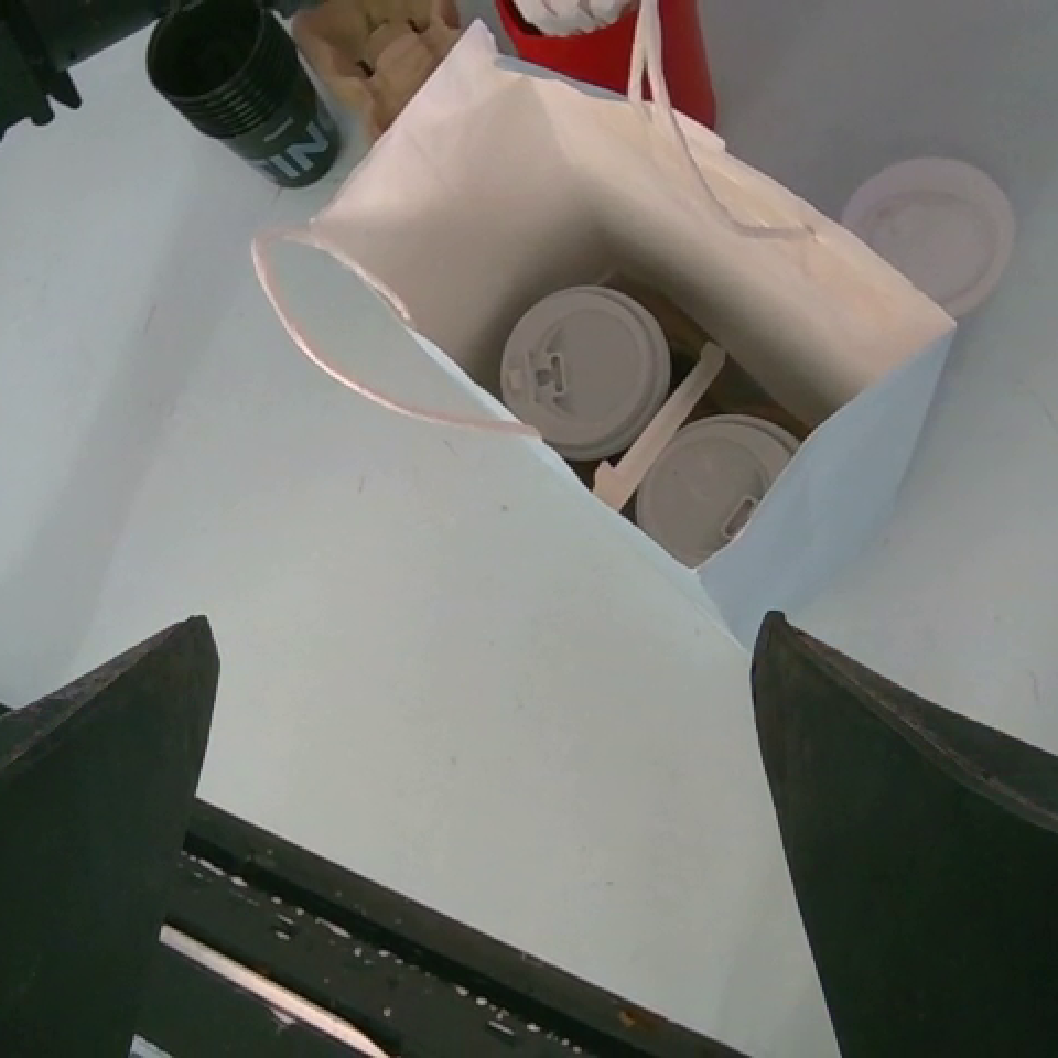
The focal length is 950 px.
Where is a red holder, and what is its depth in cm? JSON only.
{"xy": [589, 56], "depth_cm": 51.2}
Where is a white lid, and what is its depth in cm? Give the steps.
Location: (589, 353)
Endpoints: (526, 317), (649, 420)
Span in the image = sqrt((649 - 526)^2 + (420 - 317)^2) = 160 px
Physical span: about 8.8 cm
Distance from the camera = focal length * physical span / span in the image = 950 * 8.8 / 160 = 52.2 cm
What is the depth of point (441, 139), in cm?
39.5
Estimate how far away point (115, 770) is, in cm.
10.7
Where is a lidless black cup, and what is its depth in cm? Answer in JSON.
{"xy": [225, 71], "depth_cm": 64.8}
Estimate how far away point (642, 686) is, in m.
0.564
